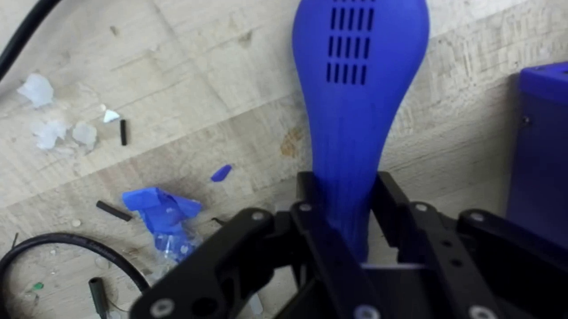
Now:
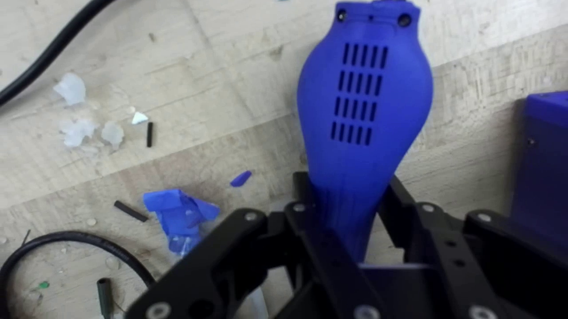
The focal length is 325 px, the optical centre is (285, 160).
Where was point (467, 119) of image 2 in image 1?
[456, 99]
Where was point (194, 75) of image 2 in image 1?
[161, 68]
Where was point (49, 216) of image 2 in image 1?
[35, 219]
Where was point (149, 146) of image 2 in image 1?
[124, 144]
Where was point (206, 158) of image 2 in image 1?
[183, 154]
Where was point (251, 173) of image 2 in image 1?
[231, 166]
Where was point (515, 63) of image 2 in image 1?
[507, 34]
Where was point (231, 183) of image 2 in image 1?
[212, 178]
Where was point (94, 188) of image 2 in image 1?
[75, 190]
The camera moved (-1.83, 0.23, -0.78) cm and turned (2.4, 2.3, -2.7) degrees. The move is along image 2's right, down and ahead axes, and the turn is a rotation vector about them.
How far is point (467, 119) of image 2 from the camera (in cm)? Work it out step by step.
In image 1: (456, 99)
Lens distortion: small
With the camera's turn undone = (456, 99) rotated by (-2.4, -2.3, 2.7) degrees = (441, 122)
Shift in x = 441 - 467 = -26 px
Pixels from centre = 441 - 285 = 156 px
Depth = (focal length × move right - pixels from centre × move ahead) / shift = (325 × (-1.83) - 156 × (-0.78)) / (-26) = (-594.75 - (-121.68)) / (-26) = -473.07 / (-26) = 18.2 cm
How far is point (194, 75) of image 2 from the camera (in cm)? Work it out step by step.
In image 1: (161, 68)
Lens distortion: small
With the camera's turn undone = (161, 68) rotated by (-2.4, -2.3, 2.7) degrees = (152, 75)
Shift in x = 152 - 194 = -42 px
Pixels from centre = 152 - 285 = -133 px
Depth = (focal length × move right - pixels from centre × move ahead) / shift = (325 × (-1.83) - (-133) × (-0.78)) / (-42) = (-594.75 - 103.74) / (-42) = -698.49 / (-42) = 16.6 cm
